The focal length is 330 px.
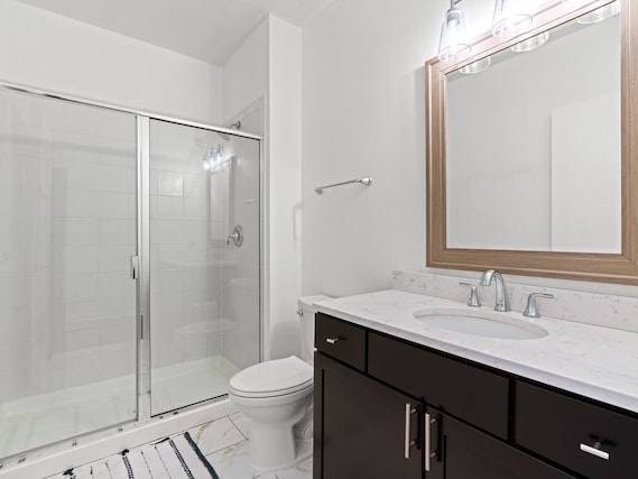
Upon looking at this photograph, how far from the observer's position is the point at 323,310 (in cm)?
127

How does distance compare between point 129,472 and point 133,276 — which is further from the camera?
point 133,276

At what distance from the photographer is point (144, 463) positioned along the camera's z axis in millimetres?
1648

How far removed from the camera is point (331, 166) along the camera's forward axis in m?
2.06

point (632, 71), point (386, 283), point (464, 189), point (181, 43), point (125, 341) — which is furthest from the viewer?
point (181, 43)

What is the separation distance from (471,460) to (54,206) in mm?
2415

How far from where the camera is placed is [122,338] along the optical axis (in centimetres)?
210

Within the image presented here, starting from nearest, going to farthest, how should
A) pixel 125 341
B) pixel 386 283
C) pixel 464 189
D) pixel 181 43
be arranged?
pixel 464 189 → pixel 386 283 → pixel 125 341 → pixel 181 43

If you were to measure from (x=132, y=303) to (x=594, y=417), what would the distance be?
2.17 metres

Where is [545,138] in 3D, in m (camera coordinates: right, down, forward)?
(0.76, -0.34, 1.14)

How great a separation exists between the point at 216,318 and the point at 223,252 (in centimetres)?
48

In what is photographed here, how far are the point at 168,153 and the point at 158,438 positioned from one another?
5.56 feet

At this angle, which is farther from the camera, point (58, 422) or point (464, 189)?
point (58, 422)

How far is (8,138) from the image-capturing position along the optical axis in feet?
5.97

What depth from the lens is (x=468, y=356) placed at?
2.64ft

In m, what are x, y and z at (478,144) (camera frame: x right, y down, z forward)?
(0.63, -0.38, 1.33)

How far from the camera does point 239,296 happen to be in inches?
94.9

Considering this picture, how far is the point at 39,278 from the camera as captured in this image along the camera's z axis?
1.97 m

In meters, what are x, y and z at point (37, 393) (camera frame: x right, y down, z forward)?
(-1.70, 0.93, 1.99)

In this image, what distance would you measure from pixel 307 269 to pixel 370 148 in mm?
926

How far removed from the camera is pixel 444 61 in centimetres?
140

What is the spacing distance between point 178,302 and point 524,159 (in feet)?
6.98

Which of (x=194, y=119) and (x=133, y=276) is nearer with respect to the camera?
(x=133, y=276)
